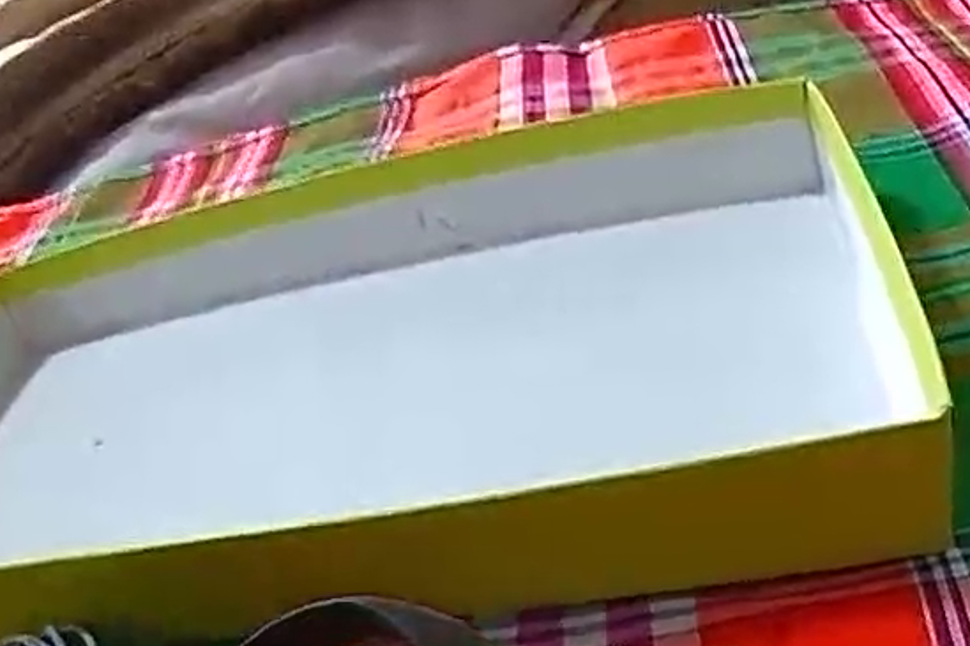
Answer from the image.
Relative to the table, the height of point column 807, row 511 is 0.7 inches.
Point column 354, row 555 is 0.9 inches above the table.
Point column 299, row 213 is 0.8 inches above the table.
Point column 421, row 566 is 0.7 inches above the table.
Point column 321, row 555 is 0.9 inches above the table.
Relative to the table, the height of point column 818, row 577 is 0.0 inches.
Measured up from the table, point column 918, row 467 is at 0.9 inches.
